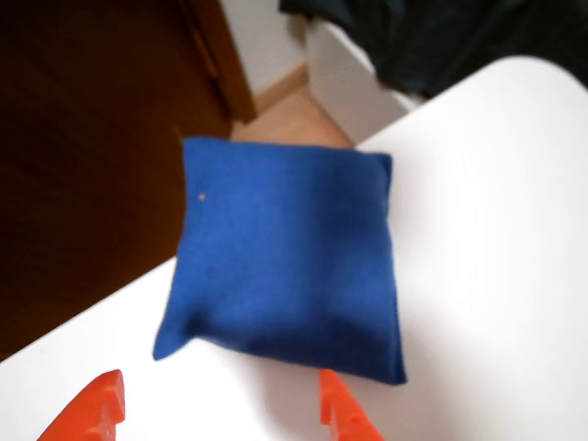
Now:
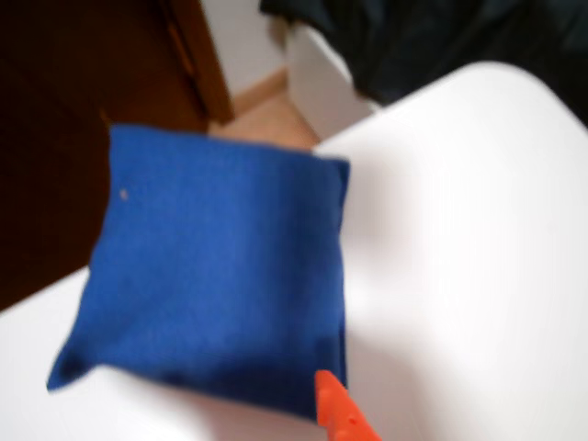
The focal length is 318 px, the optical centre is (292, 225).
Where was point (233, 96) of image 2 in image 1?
[255, 94]
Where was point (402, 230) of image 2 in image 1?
[443, 216]
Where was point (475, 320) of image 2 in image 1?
[513, 294]
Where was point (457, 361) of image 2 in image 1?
[498, 330]
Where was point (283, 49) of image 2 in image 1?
[303, 45]
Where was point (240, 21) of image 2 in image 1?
[260, 21]
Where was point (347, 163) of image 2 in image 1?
[390, 157]
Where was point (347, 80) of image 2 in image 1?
[370, 72]
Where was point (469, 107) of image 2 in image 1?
[500, 99]
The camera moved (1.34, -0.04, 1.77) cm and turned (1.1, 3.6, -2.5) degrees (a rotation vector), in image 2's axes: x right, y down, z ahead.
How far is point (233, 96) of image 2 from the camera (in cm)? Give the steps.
Match in image 1: (255, 94)
Lens distortion: small
Corrected for the turn = (255, 94) rotated by (-1.1, -3.6, 2.5) degrees = (241, 98)
Parallax in x = 241 - 233 = 8 px, too small to triangulate
Depth: about 72.3 cm
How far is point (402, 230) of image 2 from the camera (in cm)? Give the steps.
Match in image 1: (443, 216)
Lens distortion: small
Corrected for the turn = (443, 216) rotated by (-1.1, -3.6, 2.5) degrees = (419, 228)
Parallax in x = 419 - 402 = 17 px
Pixels from centre = 419 - 292 = 127 px
Depth = (focal length * move right - pixels from centre * move ahead) / parallax = (318 * 1.34 - 127 * 1.77) / 17 = (426.12 - 224.79) / 17 = 201.33 / 17 = 11.8 cm
